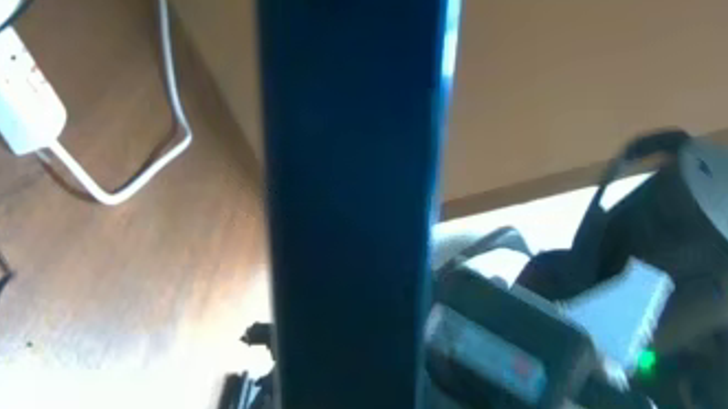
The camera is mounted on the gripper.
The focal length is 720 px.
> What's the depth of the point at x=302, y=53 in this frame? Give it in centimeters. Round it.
5 cm
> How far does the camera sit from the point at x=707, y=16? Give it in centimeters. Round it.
84 cm
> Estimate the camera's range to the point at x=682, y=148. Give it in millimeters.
248 mm
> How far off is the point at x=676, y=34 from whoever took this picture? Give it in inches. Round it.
34 in
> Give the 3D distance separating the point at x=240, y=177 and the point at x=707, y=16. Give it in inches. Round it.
25 in
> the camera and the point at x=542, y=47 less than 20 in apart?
no
